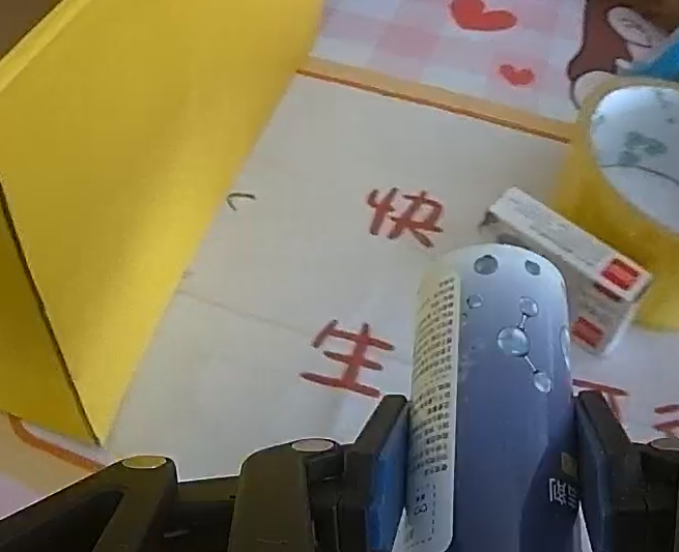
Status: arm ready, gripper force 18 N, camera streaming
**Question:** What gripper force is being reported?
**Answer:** 18 N

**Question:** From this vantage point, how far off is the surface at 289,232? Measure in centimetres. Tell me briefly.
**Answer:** Roughly 26.2 centimetres from the viewpoint.

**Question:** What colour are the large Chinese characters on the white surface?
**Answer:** The characters are red.

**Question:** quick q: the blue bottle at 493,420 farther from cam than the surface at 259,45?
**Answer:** no

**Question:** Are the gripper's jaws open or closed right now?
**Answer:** The jaws are closed around a cylindrical container.

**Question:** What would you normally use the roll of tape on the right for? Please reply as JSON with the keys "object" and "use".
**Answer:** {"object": "roll of tape", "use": "sticking things together or sealing packages"}

